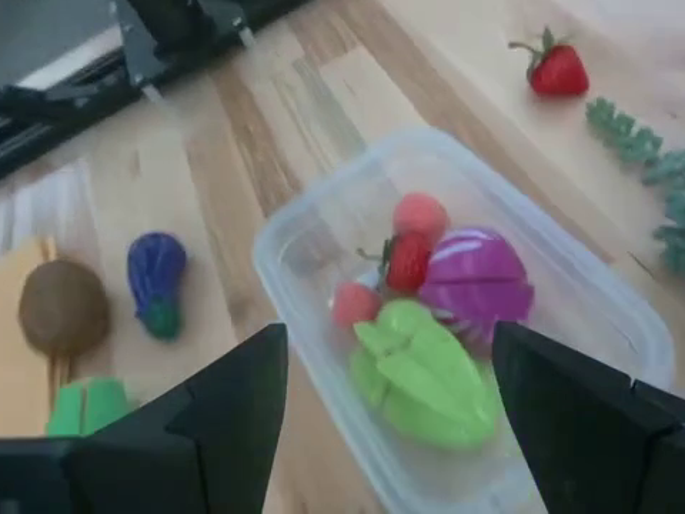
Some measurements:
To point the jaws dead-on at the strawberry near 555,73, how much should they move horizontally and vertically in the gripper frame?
Right 11.6 centimetres, up 6.3 centimetres
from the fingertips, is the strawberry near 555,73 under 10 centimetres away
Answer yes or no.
No
